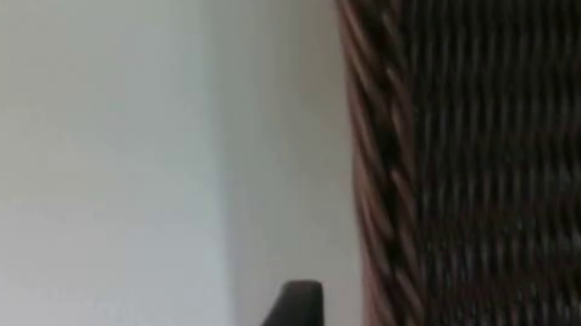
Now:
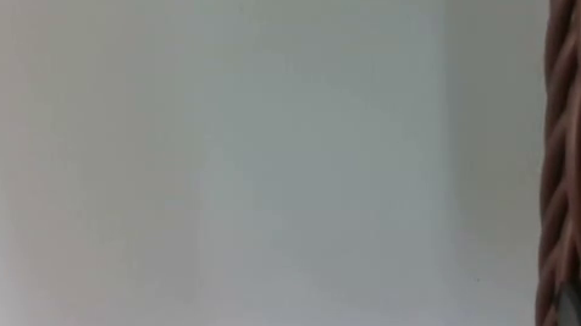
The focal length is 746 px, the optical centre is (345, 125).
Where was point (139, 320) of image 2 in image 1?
out of view
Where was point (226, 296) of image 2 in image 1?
out of view
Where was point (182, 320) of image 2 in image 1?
out of view
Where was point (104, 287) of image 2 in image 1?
out of view
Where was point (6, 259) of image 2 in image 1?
out of view
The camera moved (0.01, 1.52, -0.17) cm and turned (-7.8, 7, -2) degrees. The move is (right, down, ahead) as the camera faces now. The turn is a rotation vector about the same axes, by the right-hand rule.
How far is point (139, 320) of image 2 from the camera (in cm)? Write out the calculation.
In image 1: out of view, so can't triangulate
Depth by eye ≈ 25.2 cm
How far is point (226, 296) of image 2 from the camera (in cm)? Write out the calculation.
In image 1: out of view, so can't triangulate
Depth by eye ≈ 26.3 cm
